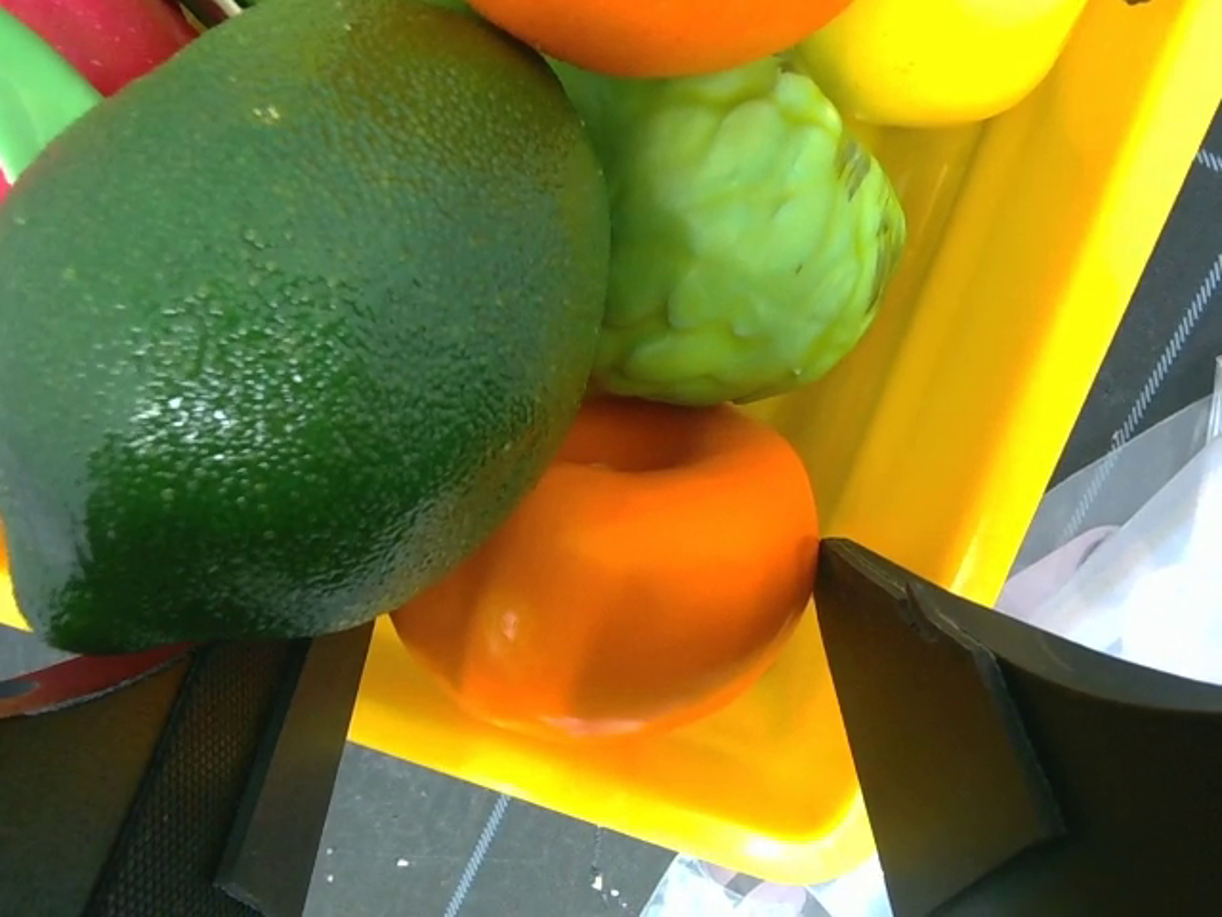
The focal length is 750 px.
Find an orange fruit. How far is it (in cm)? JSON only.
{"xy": [613, 574], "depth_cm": 10.9}
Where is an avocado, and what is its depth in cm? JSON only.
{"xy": [287, 325], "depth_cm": 7.1}
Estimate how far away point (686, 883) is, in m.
0.21
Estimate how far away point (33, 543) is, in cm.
7.4
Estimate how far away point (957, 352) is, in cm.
15.0
